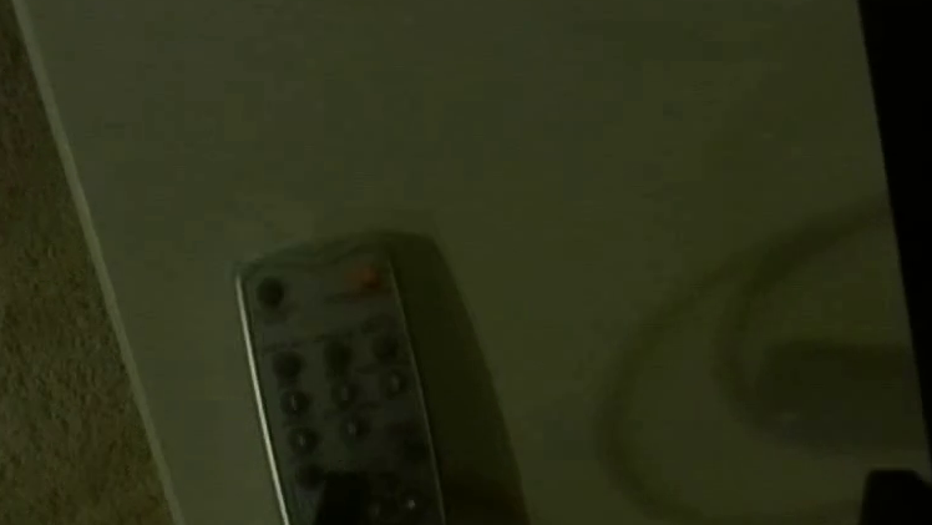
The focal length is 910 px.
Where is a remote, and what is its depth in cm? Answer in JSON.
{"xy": [335, 375], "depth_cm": 25.4}
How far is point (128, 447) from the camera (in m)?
0.974
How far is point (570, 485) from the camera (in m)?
0.294
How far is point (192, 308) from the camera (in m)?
0.258
